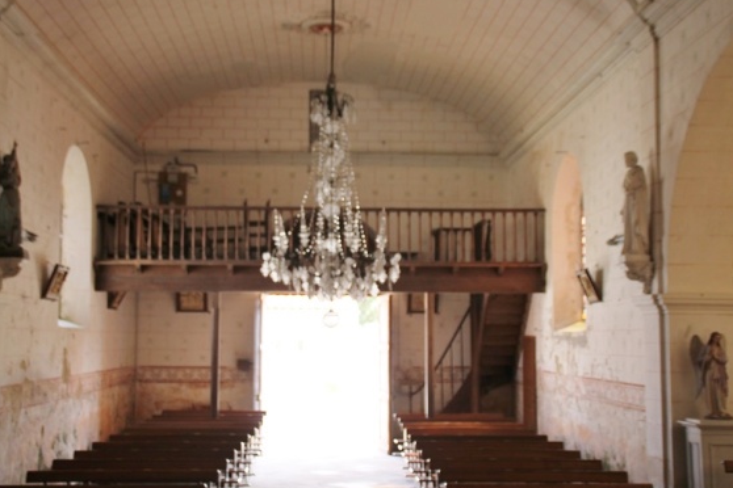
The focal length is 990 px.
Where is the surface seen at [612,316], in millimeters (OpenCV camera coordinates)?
(3266, 967, 13096)

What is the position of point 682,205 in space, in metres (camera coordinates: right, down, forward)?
(3.50, -0.43, 10.93)

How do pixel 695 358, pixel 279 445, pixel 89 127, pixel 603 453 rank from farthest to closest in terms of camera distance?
pixel 279 445 → pixel 89 127 → pixel 603 453 → pixel 695 358

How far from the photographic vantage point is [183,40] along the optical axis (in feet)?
52.7

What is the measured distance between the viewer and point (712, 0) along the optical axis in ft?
32.8

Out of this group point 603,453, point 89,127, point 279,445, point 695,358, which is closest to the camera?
point 695,358

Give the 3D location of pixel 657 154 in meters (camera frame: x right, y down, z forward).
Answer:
(3.35, -1.04, 11.38)

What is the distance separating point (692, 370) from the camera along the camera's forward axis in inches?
431

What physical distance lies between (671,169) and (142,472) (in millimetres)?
6670

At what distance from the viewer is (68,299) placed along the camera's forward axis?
52.1ft

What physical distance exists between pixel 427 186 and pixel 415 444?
26.1ft

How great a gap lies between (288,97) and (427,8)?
20.1ft

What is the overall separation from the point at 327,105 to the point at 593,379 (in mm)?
5466

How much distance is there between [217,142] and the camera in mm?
20335

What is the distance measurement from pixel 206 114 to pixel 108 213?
177 inches

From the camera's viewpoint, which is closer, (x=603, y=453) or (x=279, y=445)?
(x=603, y=453)

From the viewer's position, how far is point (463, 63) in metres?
17.4

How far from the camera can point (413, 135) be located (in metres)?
20.6

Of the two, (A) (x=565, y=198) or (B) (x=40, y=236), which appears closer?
(B) (x=40, y=236)

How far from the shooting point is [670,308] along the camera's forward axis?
11041mm

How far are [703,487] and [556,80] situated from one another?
7.08 m

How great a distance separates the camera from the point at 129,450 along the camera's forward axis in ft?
42.4
